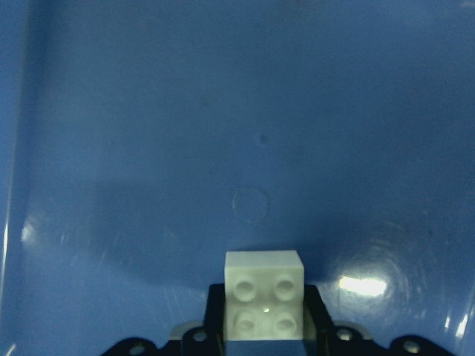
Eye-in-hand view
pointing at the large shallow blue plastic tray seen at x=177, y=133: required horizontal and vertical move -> left 1.6 inches / up 3.1 inches
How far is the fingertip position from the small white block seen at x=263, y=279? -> 1.0 inches
